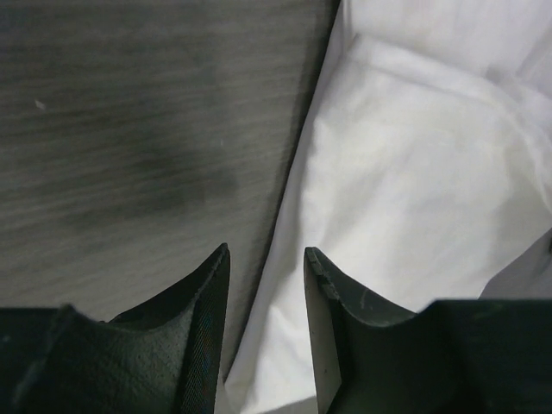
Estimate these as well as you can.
* **sensor-to-spot at pixel x=6, y=235 distance:** 13.0 cm
* **depth excess of the spot at pixel x=259, y=226 over the spot at pixel x=224, y=15:** 5.4 cm
* **estimated depth of the spot at pixel x=174, y=401:** 6.7 cm
* **the spot at pixel x=483, y=74 camera range:** 20.3 cm
* **the spot at pixel x=188, y=212 camera distance:** 16.3 cm
* **the spot at pixel x=362, y=134 distance to camera:** 17.8 cm
